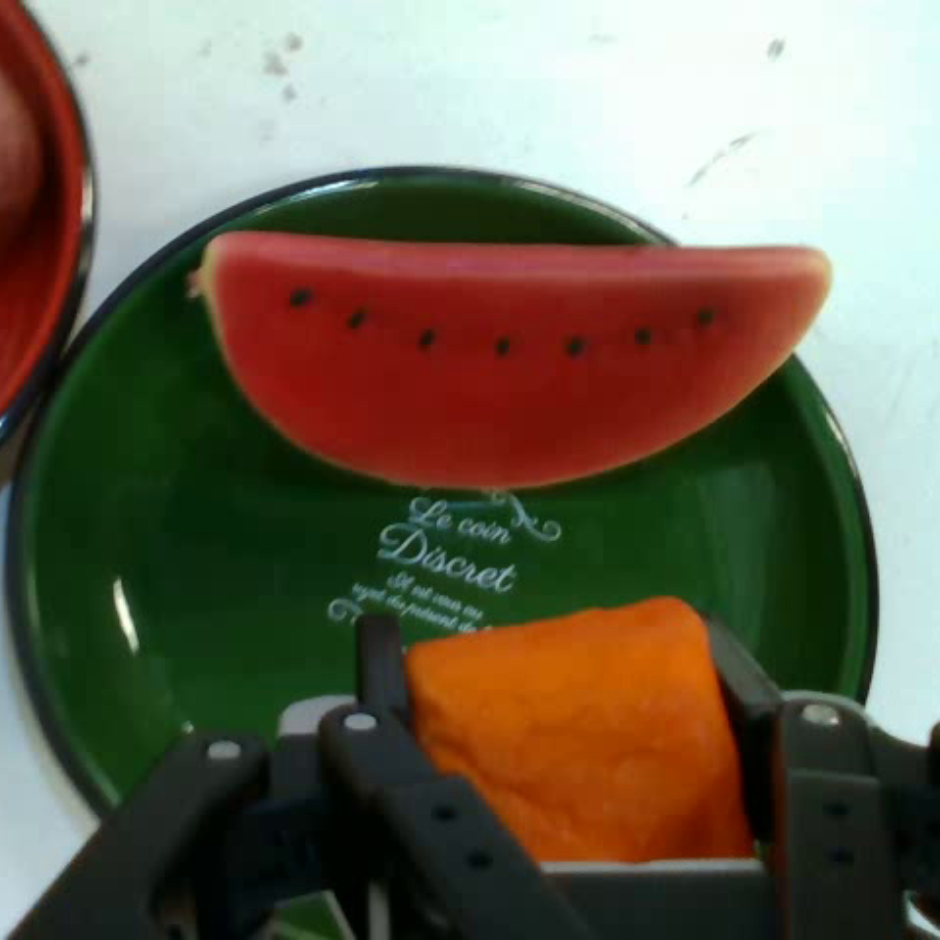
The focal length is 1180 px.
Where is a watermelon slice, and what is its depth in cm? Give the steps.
Position in the image: (474, 367)
Opposite edges: (223, 355), (771, 372)
Apparent span = sqrt((771 - 223)**2 + (372 - 355)**2) = 548 px
Actual span ~ 13.8 cm
Depth = focal length * actual span / apparent span = 1180 * 13.8 / 548 = 29.7 cm
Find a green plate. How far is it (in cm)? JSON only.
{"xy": [192, 559], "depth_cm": 33.0}
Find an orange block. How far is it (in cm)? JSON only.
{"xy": [584, 723], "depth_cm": 15.1}
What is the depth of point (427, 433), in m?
0.311
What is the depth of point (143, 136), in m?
0.377
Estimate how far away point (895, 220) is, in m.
0.377
